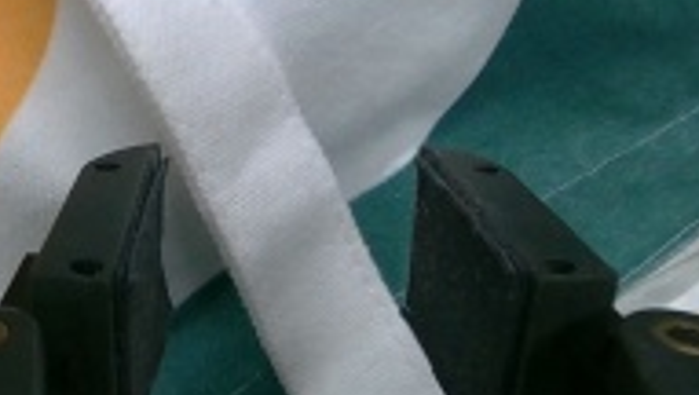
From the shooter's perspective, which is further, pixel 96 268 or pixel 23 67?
pixel 23 67

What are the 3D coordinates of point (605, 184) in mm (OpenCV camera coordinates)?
(53, -3, 177)

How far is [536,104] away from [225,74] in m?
0.07

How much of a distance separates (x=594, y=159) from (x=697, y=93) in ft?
0.10

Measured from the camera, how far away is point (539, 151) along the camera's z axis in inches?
6.80

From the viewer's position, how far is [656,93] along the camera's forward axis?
0.18 metres

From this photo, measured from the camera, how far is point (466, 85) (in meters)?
0.16

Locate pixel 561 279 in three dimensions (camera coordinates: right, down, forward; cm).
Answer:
(2.0, 0.8, 8.1)

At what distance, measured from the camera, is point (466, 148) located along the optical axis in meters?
0.17

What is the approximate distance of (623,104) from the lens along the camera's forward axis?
0.590 feet

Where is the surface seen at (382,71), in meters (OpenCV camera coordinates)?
(0.005, -0.023, 0.146)

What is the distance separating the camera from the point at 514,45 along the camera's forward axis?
15.9 centimetres

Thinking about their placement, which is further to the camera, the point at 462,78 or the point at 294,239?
the point at 462,78

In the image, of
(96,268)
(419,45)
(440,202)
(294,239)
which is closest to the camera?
(96,268)

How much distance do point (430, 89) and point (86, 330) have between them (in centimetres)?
9.4

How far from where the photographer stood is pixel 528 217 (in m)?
0.09

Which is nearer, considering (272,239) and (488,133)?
(272,239)

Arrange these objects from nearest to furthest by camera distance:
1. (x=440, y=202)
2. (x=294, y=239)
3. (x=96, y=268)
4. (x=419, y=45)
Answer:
(x=96, y=268) → (x=440, y=202) → (x=294, y=239) → (x=419, y=45)

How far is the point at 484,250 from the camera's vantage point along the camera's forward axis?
9.0 cm

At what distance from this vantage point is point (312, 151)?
0.422ft

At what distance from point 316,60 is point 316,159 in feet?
0.06
